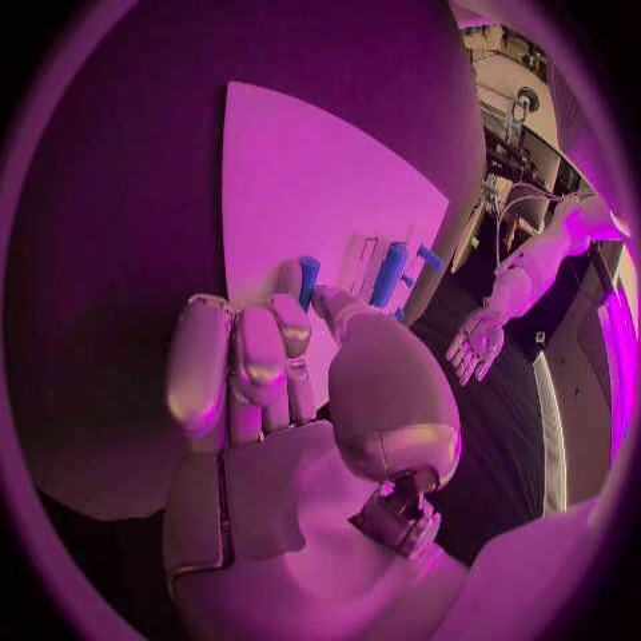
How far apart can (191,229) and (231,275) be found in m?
0.033

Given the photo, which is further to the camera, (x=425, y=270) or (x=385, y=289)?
(x=425, y=270)

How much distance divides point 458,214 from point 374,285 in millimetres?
430

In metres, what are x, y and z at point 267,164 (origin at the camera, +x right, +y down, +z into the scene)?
(-0.026, -0.065, 0.080)

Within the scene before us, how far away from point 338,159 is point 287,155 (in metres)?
0.039

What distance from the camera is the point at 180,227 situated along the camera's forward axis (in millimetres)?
70

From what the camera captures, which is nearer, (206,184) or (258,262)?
(206,184)

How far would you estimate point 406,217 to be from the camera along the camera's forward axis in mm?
196

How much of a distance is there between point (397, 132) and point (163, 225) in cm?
18.2

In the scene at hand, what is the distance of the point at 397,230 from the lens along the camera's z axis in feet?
0.649

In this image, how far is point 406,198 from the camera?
0.177 meters

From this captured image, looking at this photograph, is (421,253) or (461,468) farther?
(461,468)

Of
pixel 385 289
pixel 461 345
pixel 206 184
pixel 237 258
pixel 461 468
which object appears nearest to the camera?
pixel 206 184

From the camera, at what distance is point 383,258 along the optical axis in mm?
177

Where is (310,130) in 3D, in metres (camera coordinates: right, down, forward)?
(-0.004, -0.086, 0.082)

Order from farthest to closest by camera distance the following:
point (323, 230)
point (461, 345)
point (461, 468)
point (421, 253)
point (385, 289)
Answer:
point (461, 468) > point (461, 345) > point (421, 253) > point (385, 289) > point (323, 230)

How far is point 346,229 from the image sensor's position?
5.65 inches

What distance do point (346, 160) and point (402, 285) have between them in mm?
234

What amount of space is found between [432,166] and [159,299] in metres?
0.302

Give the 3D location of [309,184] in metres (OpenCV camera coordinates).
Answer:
(-0.005, -0.067, 0.102)

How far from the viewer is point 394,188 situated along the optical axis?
155 mm

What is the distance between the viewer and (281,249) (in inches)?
4.50

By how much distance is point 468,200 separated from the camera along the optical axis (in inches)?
15.85
